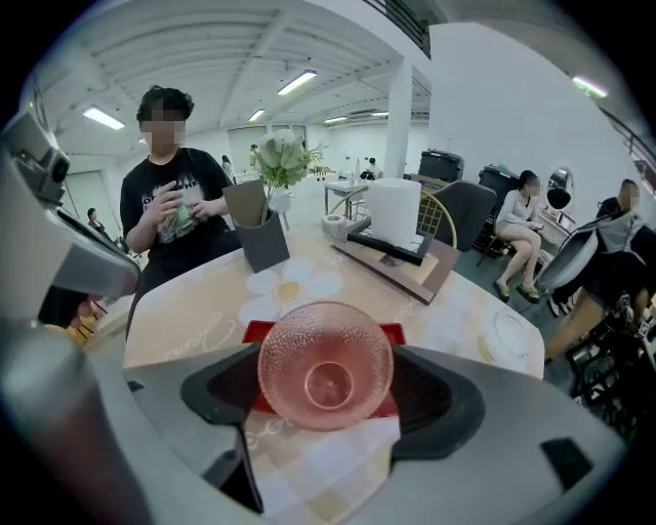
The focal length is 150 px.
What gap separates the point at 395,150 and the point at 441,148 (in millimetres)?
870

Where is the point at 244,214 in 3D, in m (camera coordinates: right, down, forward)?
(-0.166, -0.099, 0.276)

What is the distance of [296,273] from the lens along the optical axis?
11.39 inches

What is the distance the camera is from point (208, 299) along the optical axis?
9.28 inches

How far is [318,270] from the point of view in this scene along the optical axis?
293 mm

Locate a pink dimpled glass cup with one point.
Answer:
(326, 364)

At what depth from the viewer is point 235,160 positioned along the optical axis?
3.743m

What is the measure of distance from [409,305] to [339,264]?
149 millimetres

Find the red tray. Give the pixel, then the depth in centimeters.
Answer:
[256,330], 18.7 centimeters

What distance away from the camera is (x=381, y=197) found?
0.244 m

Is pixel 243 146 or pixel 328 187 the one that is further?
pixel 243 146

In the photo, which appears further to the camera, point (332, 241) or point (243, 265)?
point (332, 241)

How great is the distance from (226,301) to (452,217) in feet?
2.928

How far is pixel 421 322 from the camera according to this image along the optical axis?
0.195 meters

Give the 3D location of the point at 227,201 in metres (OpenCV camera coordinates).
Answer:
(-0.190, -0.119, 0.248)

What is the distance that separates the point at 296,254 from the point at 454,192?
69.6 centimetres

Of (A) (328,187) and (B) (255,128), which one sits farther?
(B) (255,128)

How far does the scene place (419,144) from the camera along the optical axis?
229.9 centimetres

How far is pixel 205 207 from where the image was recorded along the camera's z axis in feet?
1.593
